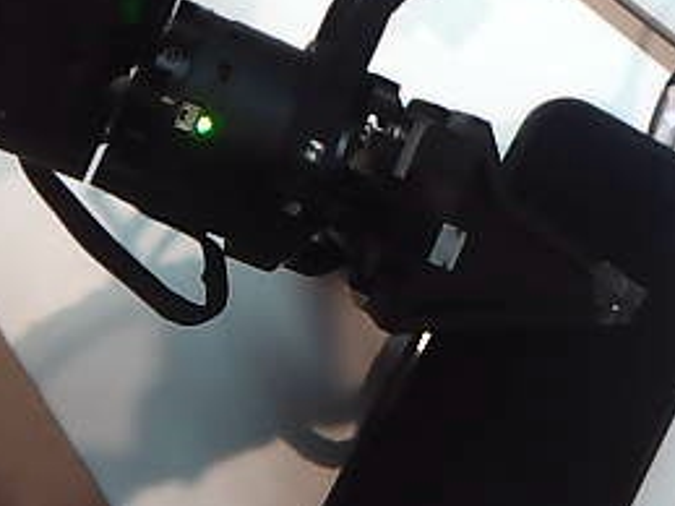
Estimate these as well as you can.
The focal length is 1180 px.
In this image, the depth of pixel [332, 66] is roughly 30.1 cm.
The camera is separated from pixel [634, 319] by 38.7 cm.
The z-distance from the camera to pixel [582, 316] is 33.6 cm.
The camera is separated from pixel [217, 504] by 39.9 cm.
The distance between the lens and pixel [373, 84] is 31.7 cm.
